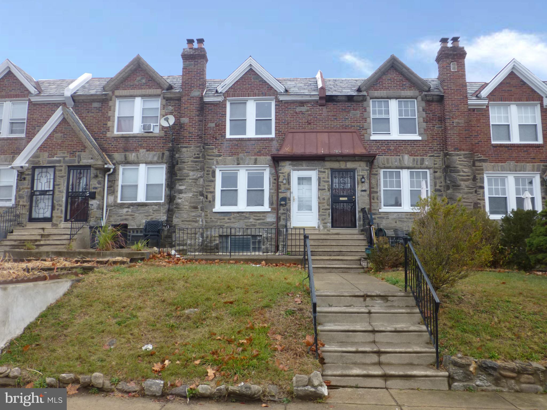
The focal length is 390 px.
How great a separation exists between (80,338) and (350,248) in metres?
8.62

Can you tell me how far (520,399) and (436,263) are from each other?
2607mm

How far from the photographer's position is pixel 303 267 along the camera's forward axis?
1091cm

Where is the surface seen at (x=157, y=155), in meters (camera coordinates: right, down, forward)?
(-4.73, -2.04, 15.80)

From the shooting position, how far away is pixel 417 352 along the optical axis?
247 inches

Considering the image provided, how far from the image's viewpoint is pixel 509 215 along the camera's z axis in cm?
1352

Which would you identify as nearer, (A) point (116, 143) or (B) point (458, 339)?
(B) point (458, 339)

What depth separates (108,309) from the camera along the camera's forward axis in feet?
24.2

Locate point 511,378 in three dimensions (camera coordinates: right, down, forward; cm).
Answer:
(360, 262, 583)

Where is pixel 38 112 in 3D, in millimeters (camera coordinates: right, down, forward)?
(-10068, -3971, 16562)

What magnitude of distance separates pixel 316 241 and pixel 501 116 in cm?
960

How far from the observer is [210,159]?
51.6ft

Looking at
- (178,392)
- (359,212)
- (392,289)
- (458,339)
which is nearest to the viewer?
(178,392)

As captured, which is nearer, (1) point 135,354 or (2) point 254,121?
(1) point 135,354

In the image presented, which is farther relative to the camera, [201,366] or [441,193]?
[441,193]

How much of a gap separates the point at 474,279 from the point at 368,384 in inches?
206

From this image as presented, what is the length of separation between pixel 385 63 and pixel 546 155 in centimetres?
738

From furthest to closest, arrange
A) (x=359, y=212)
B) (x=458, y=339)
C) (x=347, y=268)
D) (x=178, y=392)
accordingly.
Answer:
(x=359, y=212), (x=347, y=268), (x=458, y=339), (x=178, y=392)

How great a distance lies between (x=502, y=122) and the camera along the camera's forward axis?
15.8 meters

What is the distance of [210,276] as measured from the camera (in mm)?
8727

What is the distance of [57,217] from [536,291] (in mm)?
15724

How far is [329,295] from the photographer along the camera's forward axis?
7.75 metres

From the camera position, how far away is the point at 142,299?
7711mm
